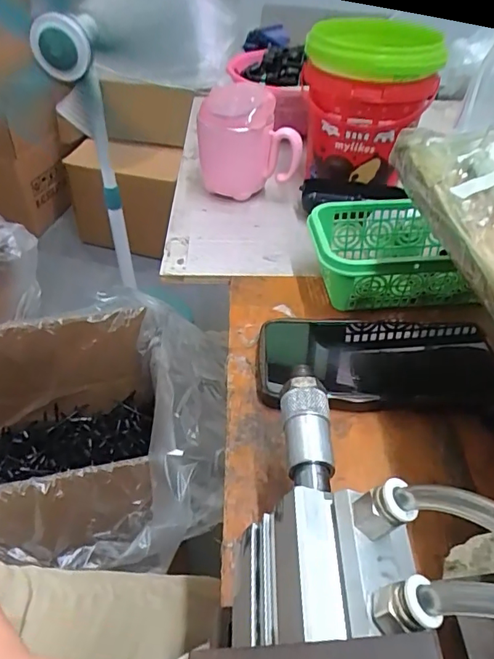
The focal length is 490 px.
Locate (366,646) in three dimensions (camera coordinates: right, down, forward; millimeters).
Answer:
(33, 87, 133)

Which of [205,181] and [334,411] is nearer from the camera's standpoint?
[334,411]

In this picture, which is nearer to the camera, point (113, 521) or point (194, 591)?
point (194, 591)

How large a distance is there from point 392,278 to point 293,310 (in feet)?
0.27

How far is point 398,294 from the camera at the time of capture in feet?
1.26

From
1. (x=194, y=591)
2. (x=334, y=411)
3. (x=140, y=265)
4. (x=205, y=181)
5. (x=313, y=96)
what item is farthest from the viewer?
(x=140, y=265)

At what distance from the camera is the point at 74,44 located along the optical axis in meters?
0.86

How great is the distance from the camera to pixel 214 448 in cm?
54.7

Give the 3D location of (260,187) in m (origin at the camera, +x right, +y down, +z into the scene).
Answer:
(0.015, -0.159, 0.547)

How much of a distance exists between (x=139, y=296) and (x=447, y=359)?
54.3 cm

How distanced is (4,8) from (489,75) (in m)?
1.00

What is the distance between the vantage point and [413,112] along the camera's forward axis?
472 millimetres

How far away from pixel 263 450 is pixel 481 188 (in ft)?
0.64

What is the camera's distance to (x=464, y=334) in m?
0.41

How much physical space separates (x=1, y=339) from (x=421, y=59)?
27.40 inches

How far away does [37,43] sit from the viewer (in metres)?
0.88

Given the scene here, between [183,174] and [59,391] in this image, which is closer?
[183,174]

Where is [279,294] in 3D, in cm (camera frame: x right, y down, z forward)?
(2.8, -3.0, 41.2)

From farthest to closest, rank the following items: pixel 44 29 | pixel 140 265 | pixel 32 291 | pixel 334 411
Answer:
pixel 140 265, pixel 32 291, pixel 44 29, pixel 334 411

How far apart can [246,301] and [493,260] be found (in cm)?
21.7

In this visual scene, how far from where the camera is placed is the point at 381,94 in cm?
44.4

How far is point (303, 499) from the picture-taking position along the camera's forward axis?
176 mm

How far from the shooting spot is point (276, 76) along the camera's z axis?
0.63 metres
